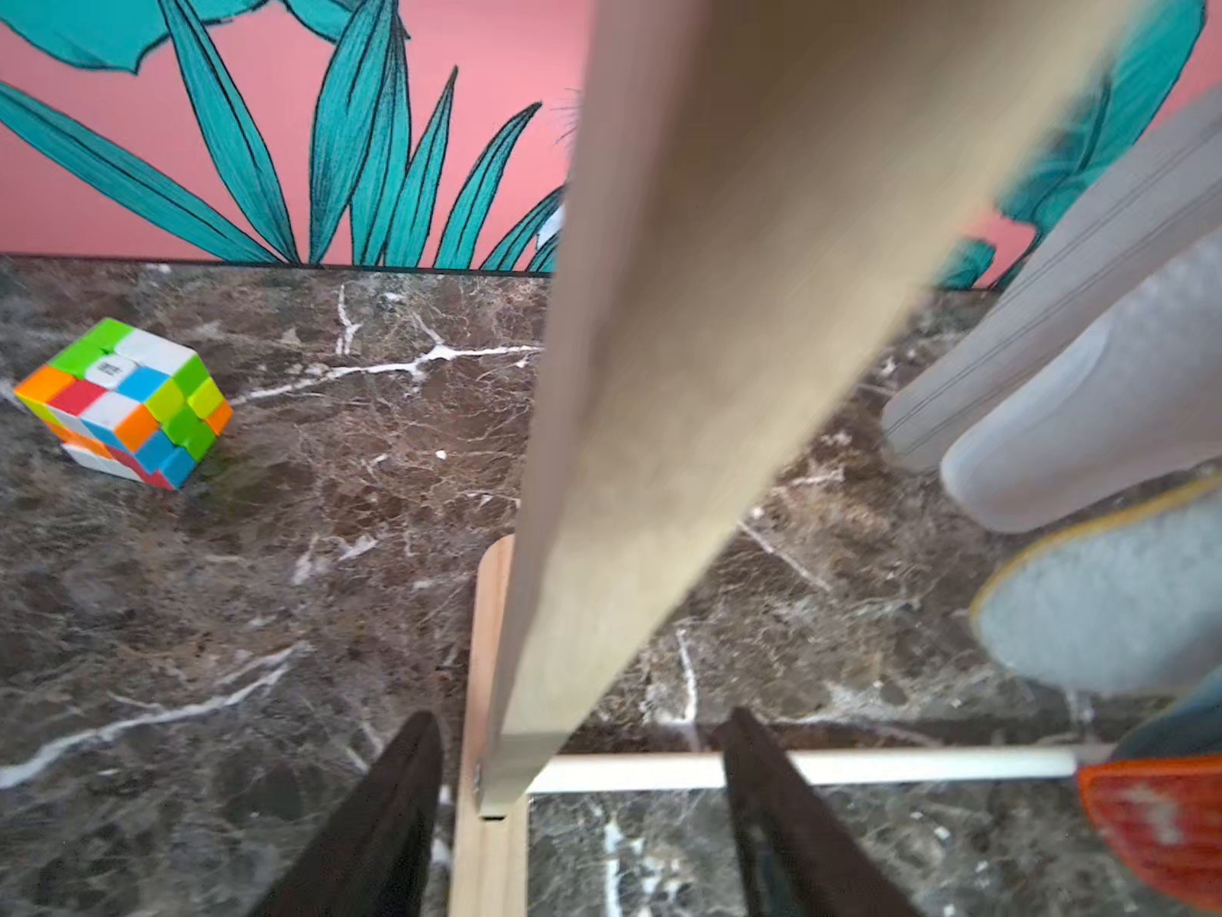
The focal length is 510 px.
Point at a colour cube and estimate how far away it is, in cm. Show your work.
Pixel: (127, 399)
Edge pixels: (73, 459), (192, 350)
Size in pixels = sqrt((192 - 73)**2 + (459 - 350)**2) = 161 px
True size ~ 8.5 cm
Distance from the camera = focal length * true size / size in pixels = 510 * 8.5 / 161 = 26.9 cm
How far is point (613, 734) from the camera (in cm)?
25.4
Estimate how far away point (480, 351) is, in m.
0.384
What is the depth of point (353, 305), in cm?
39.0
